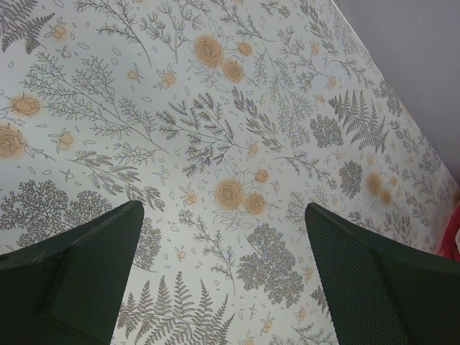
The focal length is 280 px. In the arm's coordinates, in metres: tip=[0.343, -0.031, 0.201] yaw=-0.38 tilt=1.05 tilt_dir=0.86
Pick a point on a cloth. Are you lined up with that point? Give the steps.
Cloth: at (230, 144)
Spot straight below the gripper: (141, 203)
Error right in the image ≈ 0.109 m
Error up in the image ≈ 0.076 m
Image right, in the arm's axes = (cos(yaw), sin(yaw)) = (cos(-0.38), sin(-0.38)) = (0.929, -0.371)
Image up, in the arm's axes = (-sin(yaw), cos(yaw)) = (0.371, 0.929)
Move = error right × image right + error up × image up = 0.109 × (0.929, -0.371) + 0.076 × (0.371, 0.929) = (0.129, 0.030) m
Goal = tip + move = (0.343, -0.031) + (0.129, 0.030) = (0.472, -0.001) m
Distance to move = √(0.129² + 0.030²) = 0.132 m
Lined up (within 0.02 m)? 0.132 ≥ 0.02, so no
